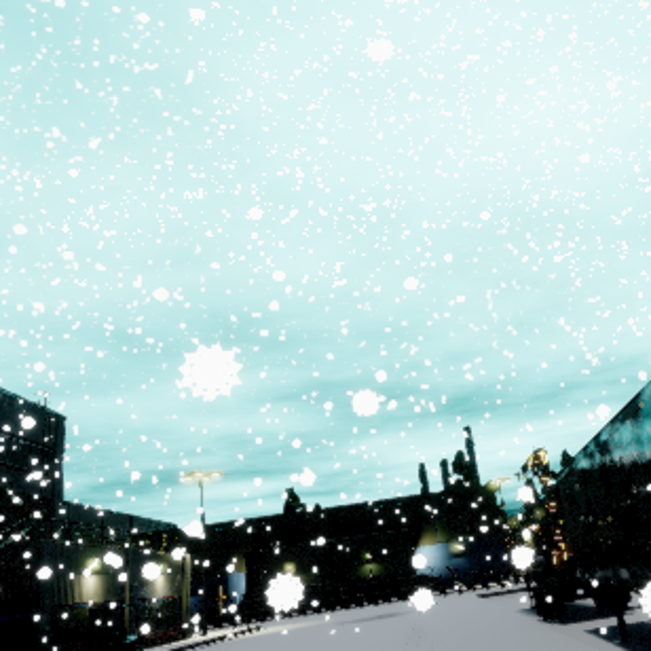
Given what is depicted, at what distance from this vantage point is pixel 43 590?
92.8 feet

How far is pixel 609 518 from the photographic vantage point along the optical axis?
1222cm

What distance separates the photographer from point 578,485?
14.9 meters

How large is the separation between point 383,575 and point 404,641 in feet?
166

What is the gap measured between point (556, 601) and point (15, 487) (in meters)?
33.7

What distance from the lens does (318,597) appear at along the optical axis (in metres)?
66.0

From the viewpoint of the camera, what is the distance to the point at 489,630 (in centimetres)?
1528

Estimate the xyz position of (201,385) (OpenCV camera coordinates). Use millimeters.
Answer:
(-318, 179, 1961)

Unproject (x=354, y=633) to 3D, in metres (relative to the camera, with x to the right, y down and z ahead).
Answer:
(1.36, 12.48, 26.86)

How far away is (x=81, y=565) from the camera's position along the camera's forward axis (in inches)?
1253

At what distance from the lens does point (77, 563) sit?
3151cm

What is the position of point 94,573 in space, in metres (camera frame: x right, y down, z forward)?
(-10.07, 11.52, 32.79)

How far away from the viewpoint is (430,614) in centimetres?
2622

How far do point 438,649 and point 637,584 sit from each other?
434cm

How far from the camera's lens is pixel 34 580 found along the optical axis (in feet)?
92.7
